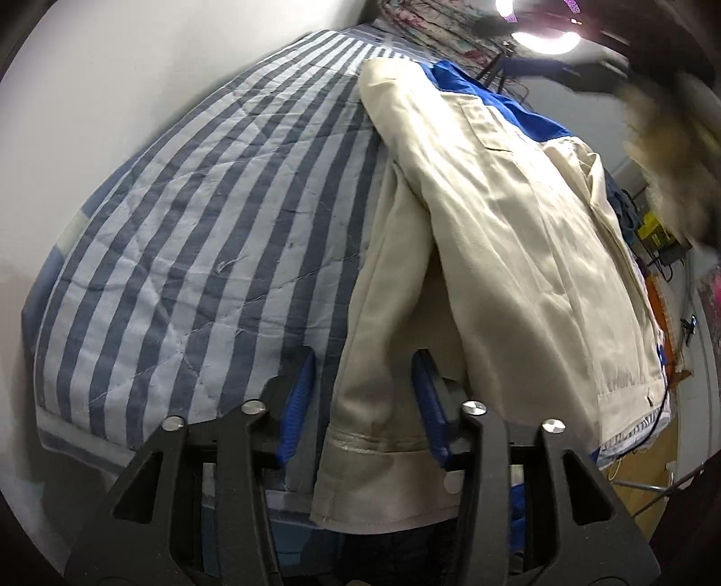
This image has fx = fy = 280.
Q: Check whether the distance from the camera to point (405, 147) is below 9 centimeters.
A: no
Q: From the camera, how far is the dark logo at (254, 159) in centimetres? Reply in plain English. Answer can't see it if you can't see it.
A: can't see it
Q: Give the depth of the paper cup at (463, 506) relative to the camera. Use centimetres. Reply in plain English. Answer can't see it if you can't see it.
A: can't see it
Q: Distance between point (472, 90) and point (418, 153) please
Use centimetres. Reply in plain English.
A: Best guess: 43 centimeters.
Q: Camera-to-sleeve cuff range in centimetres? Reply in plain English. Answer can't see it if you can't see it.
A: About 11 centimeters from the camera.
